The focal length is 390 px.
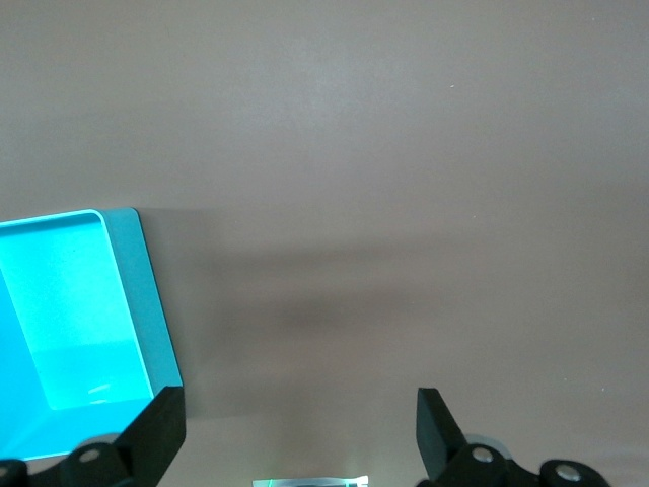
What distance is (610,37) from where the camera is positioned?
506 millimetres

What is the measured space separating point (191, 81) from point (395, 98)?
0.902ft

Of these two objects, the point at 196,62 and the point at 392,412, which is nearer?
the point at 196,62

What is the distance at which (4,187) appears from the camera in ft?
1.827

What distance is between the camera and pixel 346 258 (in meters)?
0.578

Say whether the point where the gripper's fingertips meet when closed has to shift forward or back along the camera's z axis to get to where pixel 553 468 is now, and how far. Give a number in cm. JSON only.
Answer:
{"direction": "back", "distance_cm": 6.6}

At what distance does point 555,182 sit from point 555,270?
0.131 meters

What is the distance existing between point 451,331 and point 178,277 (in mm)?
422

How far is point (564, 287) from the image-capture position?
0.587 m

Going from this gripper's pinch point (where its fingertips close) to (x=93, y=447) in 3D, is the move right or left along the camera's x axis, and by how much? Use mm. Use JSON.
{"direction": "left", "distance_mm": 54}

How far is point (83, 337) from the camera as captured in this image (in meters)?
0.607

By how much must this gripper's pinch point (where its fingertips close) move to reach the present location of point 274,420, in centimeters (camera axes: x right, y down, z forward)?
(-7.7, 22.2, 48.0)

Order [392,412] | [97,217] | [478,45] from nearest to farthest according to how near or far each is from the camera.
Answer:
1. [478,45]
2. [97,217]
3. [392,412]

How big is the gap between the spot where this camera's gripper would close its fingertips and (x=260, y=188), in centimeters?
42.6

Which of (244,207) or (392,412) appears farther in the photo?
(392,412)

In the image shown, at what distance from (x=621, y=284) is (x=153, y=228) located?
69.9cm

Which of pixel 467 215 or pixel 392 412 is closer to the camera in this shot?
pixel 467 215

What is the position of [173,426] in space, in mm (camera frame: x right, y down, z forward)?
(-55, 64, 140)

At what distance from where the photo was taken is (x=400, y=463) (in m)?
0.663

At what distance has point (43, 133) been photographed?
539mm

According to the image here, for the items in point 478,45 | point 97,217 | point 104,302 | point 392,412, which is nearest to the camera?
point 478,45

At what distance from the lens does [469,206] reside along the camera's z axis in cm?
55.9

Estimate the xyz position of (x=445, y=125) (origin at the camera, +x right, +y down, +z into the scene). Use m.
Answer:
(0.161, -0.167, 0.533)

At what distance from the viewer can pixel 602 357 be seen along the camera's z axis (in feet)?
2.014

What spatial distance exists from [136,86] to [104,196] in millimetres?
159

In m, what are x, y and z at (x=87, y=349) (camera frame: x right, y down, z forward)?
(-0.377, 0.160, 0.612)

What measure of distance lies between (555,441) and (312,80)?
2.264ft
